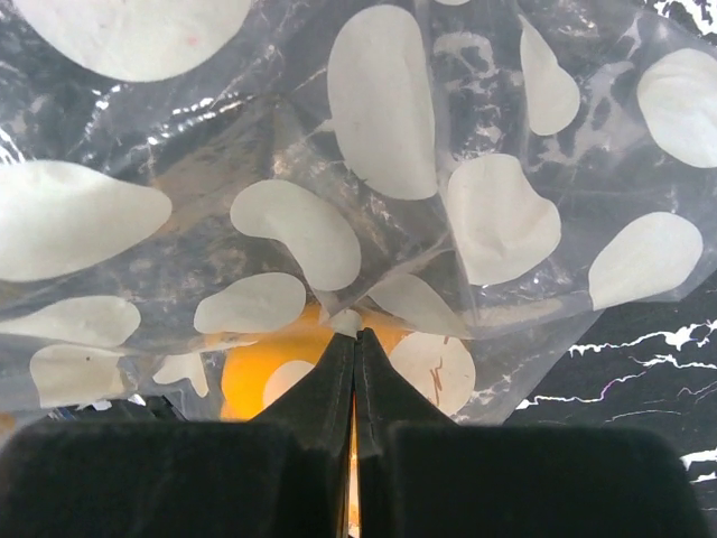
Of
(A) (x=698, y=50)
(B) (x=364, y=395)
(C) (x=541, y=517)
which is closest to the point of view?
(C) (x=541, y=517)

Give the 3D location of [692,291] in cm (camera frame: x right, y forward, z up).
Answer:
(12.3, 17.7, -0.8)

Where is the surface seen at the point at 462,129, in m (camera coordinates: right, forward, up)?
(0.035, 0.166, 0.048)

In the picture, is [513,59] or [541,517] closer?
[541,517]

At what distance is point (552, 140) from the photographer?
161mm

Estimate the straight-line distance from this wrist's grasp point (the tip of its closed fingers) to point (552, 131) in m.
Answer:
0.093

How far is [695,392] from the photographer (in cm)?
19.5

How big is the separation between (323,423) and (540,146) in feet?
0.413

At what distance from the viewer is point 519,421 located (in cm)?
22.3

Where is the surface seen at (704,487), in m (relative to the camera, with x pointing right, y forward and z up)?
(0.157, 0.216, -0.099)

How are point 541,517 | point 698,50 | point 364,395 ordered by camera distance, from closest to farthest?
point 541,517
point 364,395
point 698,50

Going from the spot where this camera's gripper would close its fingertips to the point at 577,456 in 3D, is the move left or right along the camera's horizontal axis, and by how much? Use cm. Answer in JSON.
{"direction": "right", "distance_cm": 1.6}

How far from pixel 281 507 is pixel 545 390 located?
0.658ft

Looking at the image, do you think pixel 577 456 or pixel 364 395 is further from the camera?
pixel 364 395

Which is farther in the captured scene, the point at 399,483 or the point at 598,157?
the point at 598,157

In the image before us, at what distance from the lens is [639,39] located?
0.145 meters

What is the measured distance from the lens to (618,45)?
0.145 m

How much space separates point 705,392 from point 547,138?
0.127 m

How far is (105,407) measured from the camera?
29.4 cm

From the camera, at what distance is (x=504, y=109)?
16.0 cm

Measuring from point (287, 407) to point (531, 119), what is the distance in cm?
12.4

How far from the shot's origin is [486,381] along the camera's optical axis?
217mm

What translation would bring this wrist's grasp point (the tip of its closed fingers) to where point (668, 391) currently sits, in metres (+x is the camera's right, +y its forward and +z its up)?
(0.130, 0.049, -0.030)

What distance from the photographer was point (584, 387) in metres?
0.207

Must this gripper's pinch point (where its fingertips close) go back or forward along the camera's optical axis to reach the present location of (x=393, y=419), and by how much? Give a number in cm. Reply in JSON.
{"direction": "back", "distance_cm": 6.8}

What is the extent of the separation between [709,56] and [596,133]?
1.43 inches
